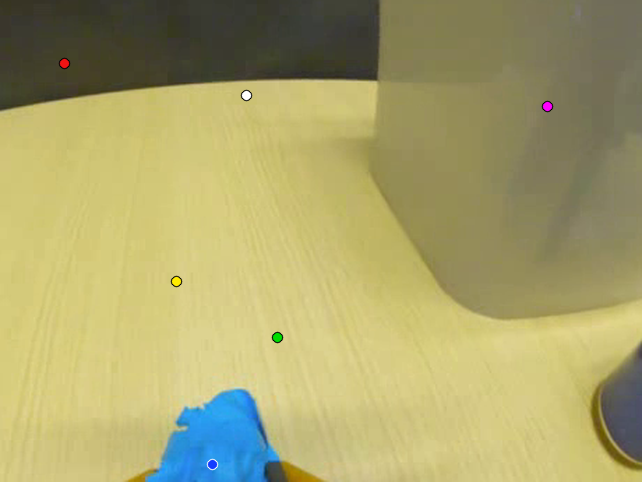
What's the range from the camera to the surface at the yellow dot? ~24.1 cm
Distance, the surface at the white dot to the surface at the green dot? ~41.1 cm
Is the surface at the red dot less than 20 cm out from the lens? No
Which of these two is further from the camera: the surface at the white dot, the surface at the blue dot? The surface at the white dot
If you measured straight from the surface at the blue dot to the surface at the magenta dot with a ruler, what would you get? ~19.1 cm
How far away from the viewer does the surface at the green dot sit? ~21.7 cm
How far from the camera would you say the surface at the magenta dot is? ~16.0 cm
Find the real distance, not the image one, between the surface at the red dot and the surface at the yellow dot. ~46.0 cm
